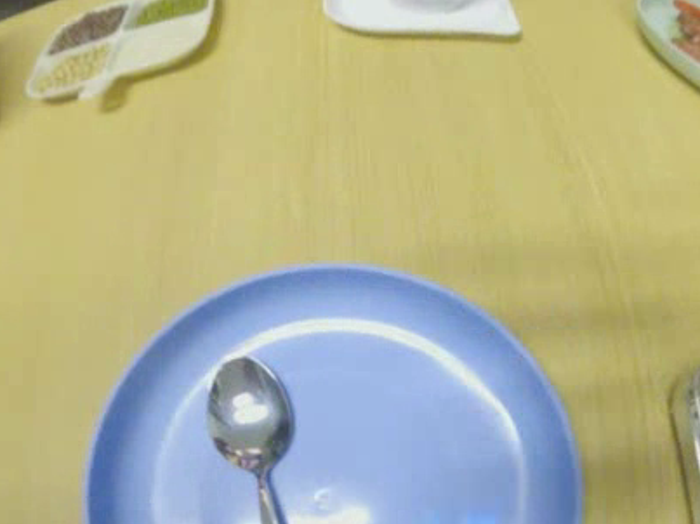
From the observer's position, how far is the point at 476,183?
316 millimetres

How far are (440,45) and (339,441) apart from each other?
0.331 m

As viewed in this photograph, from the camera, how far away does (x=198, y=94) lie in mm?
388

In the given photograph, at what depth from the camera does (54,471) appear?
24.7 cm

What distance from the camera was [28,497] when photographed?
0.788 feet

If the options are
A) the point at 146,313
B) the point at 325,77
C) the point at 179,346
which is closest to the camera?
the point at 179,346

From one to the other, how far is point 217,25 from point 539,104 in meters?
0.273

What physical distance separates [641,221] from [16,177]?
0.413m

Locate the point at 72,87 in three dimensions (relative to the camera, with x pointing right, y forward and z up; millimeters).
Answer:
(-210, 401, 176)

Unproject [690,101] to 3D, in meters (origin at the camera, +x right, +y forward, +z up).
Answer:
(0.244, 0.353, 0.157)

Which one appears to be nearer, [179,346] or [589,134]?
[179,346]

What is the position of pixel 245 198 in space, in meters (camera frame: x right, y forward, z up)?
(-0.058, 0.323, 0.043)

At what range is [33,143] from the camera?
1.285 ft

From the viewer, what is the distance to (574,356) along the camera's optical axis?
0.830ft

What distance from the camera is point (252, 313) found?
10.42 inches

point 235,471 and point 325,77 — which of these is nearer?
point 235,471

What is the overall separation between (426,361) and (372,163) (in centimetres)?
14.2

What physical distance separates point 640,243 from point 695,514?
6.44 inches

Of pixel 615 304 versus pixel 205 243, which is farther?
pixel 205 243

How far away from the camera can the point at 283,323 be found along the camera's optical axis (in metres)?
0.266

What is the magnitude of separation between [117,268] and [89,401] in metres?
0.090

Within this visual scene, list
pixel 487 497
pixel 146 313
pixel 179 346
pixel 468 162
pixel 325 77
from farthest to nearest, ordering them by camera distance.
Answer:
1. pixel 325 77
2. pixel 468 162
3. pixel 146 313
4. pixel 179 346
5. pixel 487 497

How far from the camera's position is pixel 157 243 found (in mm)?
314
